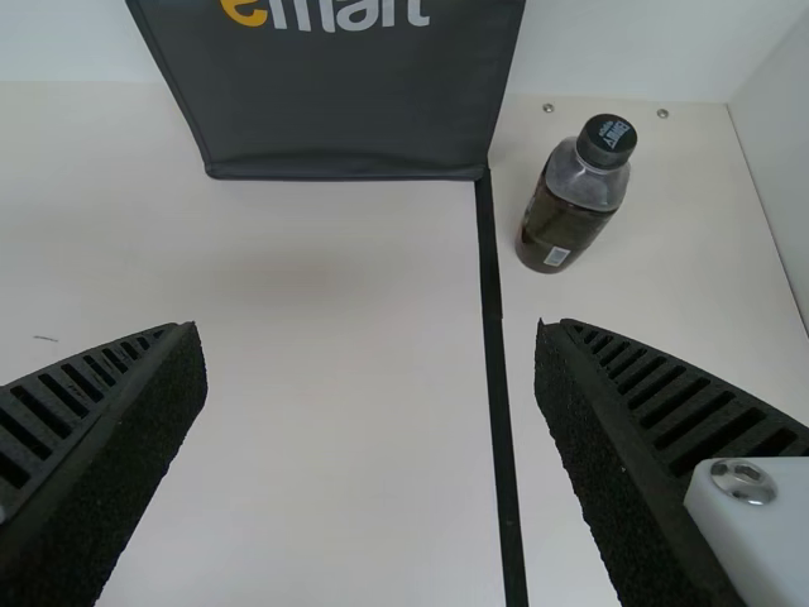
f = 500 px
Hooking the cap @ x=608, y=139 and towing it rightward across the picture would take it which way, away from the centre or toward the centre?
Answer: away from the centre
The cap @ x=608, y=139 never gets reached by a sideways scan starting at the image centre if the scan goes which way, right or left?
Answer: left
